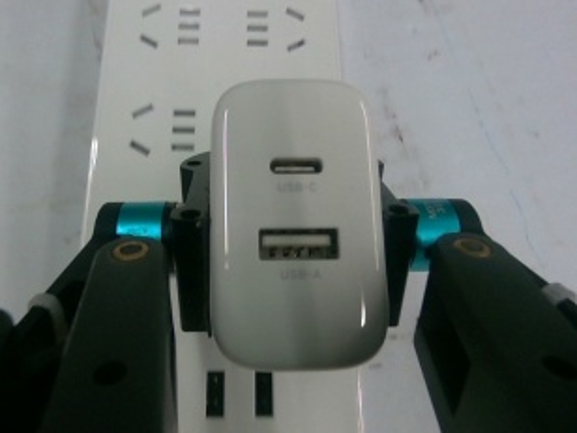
Reading the photo row by row from the top, which of the white USB charger or the strip would you reach first? the strip
If the items were numbered upward starting from the bottom of the picture, which of the strip or the white USB charger gets the smaller number? the white USB charger
